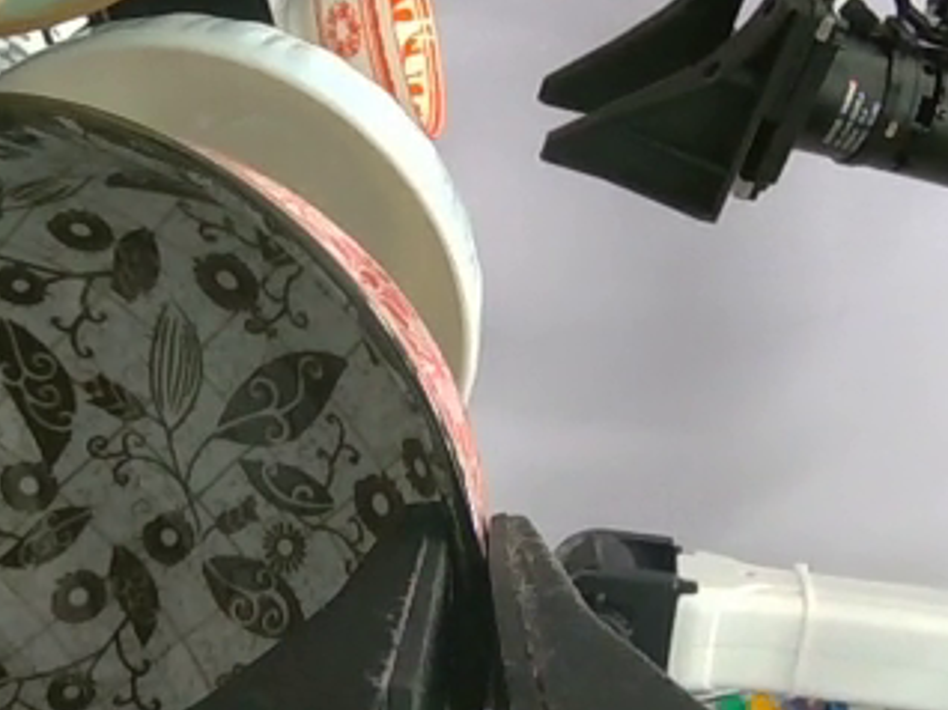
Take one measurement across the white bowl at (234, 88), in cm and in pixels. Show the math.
Actual size ≈ 8.4 cm
Opposite edges: (100, 29), (478, 274)
Size in the image = √((478 - 100)² + (274 - 29)²) = 450 px
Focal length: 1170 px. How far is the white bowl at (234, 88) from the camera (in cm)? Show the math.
Depth = focal length · actual size / size in the image = 1170 · 8.4 / 450 = 21.8 cm
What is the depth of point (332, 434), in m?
0.164
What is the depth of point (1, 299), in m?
0.162
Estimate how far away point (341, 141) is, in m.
0.215
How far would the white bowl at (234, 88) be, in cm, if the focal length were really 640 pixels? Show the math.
Depth = focal length · actual size / size in the image = 640 · 8.4 / 450 = 11.9 cm
